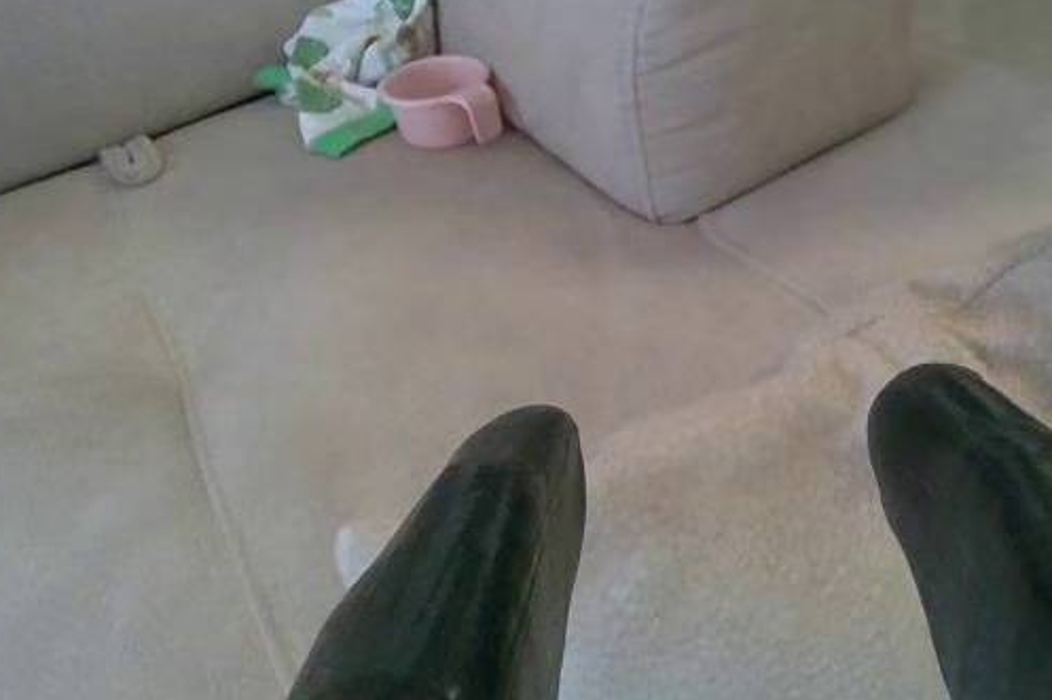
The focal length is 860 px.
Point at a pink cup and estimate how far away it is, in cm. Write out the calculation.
Pixel: (443, 102)
Edge pixels: (395, 116), (494, 91)
Size in pixels = √((494 - 395)² + (116 - 91)²) = 102 px
Real size ≈ 7.0 cm
Distance = focal length × real size / size in pixels = 860 × 7.0 / 102 = 59.0 cm
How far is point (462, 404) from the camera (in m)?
0.40
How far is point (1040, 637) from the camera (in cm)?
6.6
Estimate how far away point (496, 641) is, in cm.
6.2
